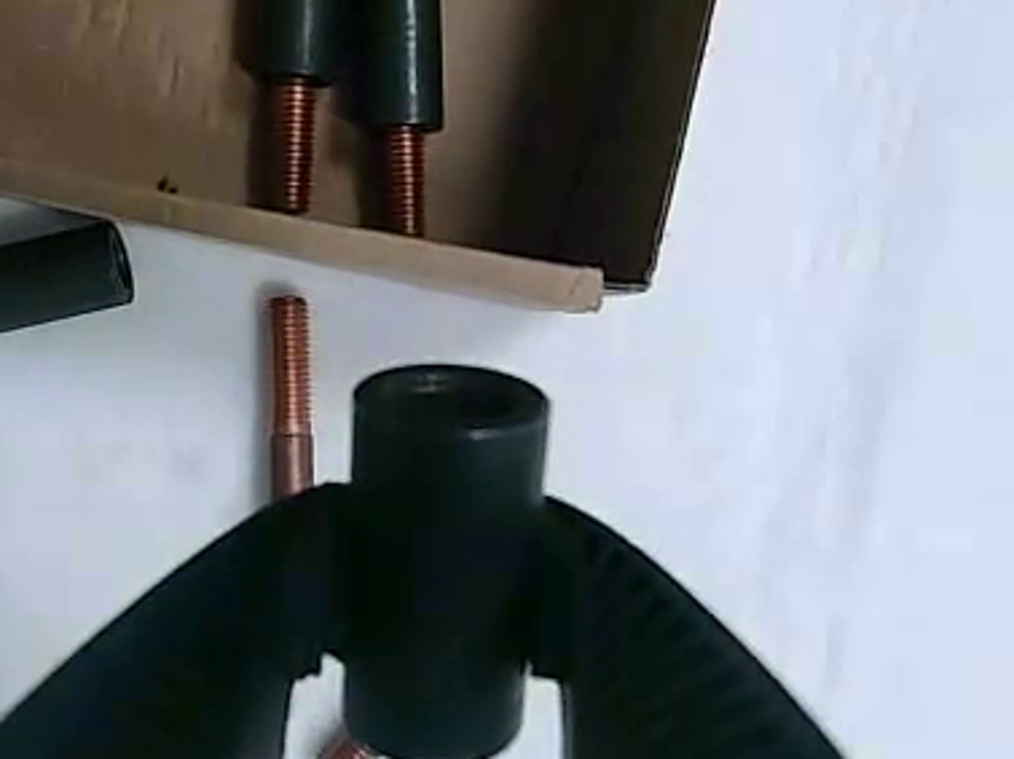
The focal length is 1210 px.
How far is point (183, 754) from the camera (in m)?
0.09
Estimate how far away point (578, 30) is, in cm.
25.9
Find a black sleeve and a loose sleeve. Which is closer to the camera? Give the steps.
Black sleeve: at (443, 628), depth ≈ 12.7 cm
Loose sleeve: at (41, 277), depth ≈ 24.3 cm
Depths: 12.7 < 24.3
Closer to the camera: black sleeve
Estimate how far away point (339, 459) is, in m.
0.26
